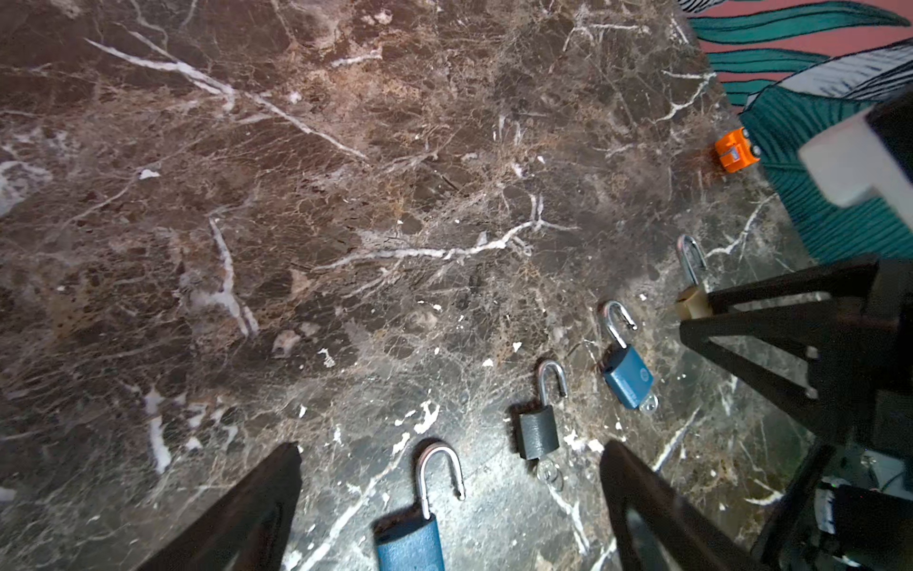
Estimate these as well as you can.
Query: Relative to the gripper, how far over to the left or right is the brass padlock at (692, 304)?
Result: It comes to 16.3 cm to the right.
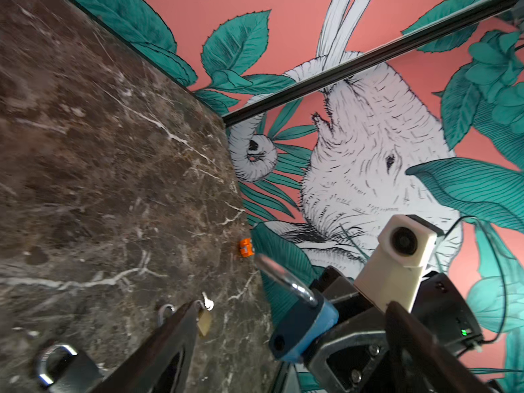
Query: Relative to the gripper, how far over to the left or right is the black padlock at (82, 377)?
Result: It comes to 18.8 cm to the left.
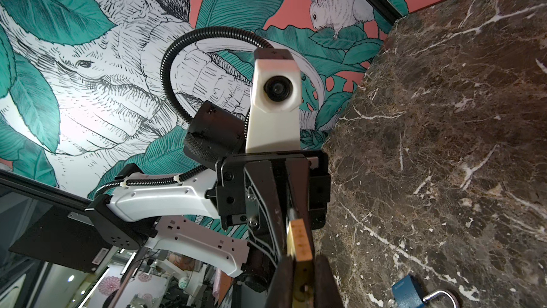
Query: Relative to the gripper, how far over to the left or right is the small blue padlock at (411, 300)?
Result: It comes to 14.7 cm to the right.
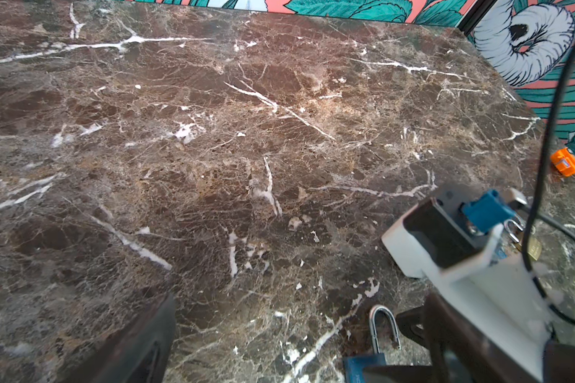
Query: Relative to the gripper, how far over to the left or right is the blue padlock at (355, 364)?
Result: It comes to 5.2 cm to the right.
